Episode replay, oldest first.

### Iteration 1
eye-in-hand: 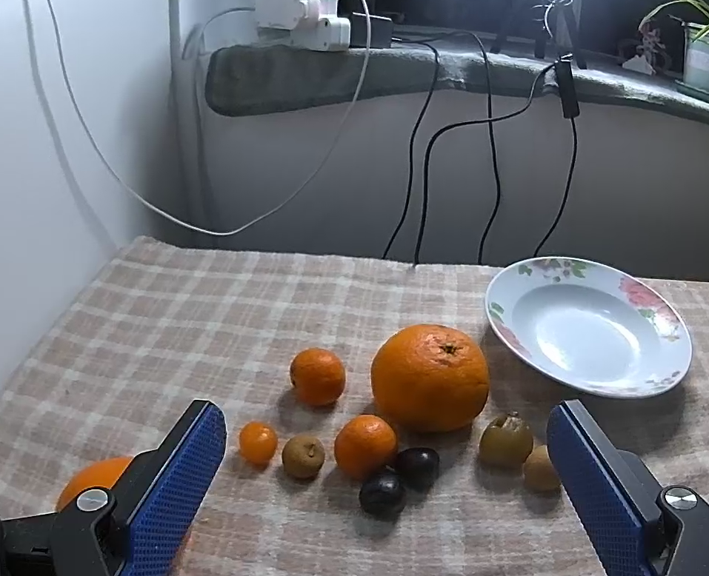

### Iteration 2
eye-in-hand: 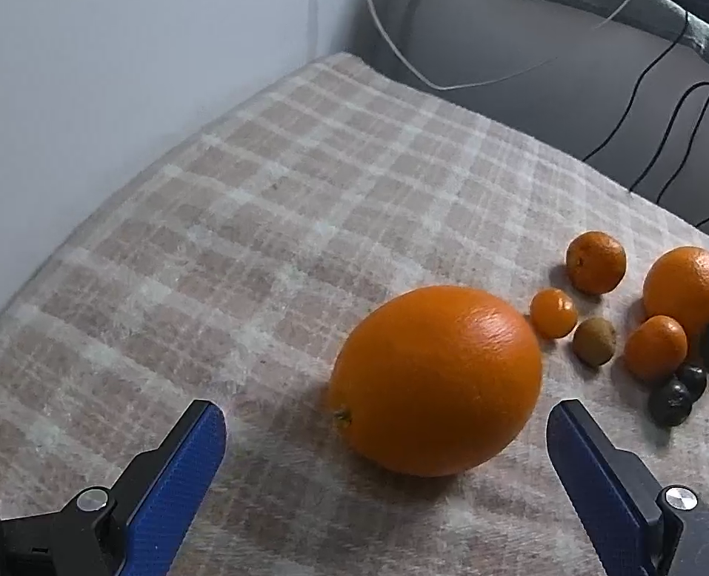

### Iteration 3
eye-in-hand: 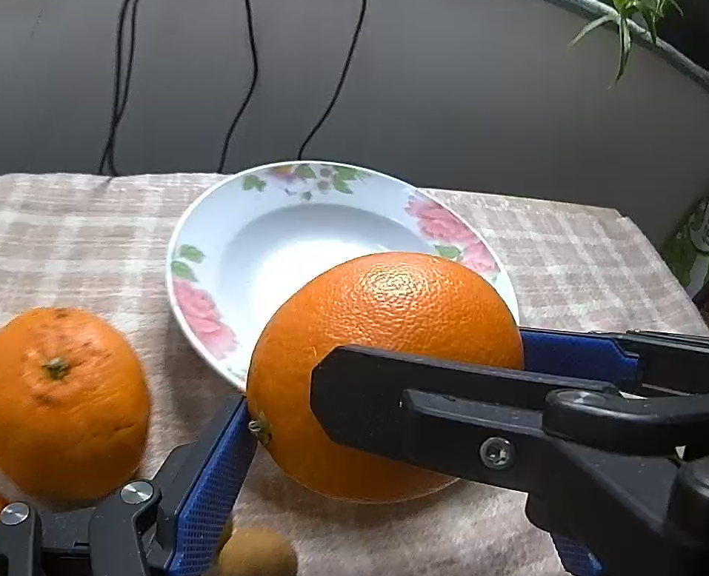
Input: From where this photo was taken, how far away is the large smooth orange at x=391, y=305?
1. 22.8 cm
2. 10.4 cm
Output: 2
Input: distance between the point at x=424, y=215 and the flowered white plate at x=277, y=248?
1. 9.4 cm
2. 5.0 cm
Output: 1
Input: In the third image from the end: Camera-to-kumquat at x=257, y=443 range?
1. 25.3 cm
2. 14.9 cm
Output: 1
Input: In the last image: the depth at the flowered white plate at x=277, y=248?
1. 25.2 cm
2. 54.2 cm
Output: 1
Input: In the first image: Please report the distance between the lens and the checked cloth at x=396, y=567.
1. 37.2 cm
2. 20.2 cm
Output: 2
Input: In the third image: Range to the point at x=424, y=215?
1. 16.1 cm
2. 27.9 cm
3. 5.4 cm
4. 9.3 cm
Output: 2
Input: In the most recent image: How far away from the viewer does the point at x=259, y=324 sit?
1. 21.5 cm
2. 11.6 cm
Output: 1
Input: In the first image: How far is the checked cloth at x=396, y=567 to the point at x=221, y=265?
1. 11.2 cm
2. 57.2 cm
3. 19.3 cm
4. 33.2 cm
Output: 4
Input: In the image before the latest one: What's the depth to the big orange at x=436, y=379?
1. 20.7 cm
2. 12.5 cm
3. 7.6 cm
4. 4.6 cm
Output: 2
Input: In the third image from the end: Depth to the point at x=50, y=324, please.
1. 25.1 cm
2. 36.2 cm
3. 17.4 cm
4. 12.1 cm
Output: 2
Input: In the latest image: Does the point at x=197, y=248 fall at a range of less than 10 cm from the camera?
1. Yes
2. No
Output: 2
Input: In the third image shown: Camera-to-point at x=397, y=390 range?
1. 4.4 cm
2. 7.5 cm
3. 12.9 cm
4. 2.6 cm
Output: 2
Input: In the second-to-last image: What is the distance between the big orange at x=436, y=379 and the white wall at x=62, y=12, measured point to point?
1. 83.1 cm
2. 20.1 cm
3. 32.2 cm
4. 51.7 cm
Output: 2
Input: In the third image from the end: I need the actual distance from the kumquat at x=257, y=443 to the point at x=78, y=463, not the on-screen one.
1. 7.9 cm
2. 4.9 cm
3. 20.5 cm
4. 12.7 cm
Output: 4
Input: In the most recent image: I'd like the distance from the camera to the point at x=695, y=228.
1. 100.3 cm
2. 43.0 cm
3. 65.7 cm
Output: 3
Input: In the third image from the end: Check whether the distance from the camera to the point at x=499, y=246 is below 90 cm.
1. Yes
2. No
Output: 1
